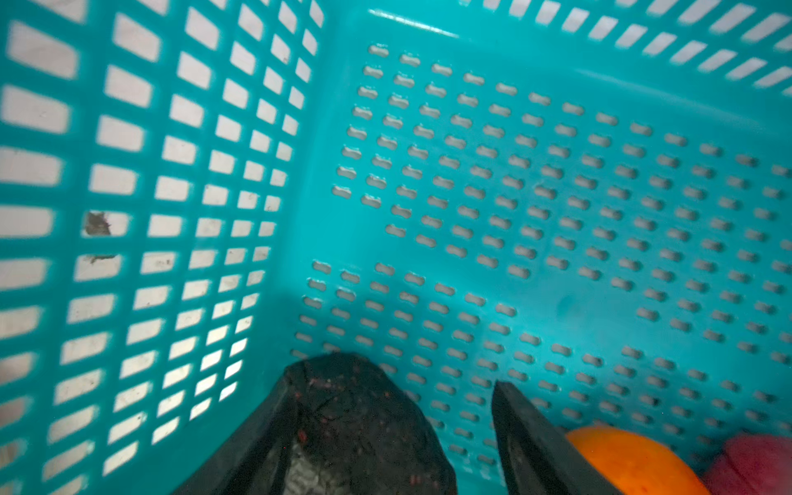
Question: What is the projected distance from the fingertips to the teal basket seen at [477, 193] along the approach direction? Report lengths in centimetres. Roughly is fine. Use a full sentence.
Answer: Projected onto the approach axis, the distance from the fingertips to the teal basket seen at [477, 193] comes to 7 centimetres.

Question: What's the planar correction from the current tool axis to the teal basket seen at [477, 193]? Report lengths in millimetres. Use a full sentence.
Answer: The sideways and vertical offset from the gripper's axis to the teal basket seen at [477, 193] is 43 millimetres right and 46 millimetres up.

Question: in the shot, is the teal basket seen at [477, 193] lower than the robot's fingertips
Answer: No.

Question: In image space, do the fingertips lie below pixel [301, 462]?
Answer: No.

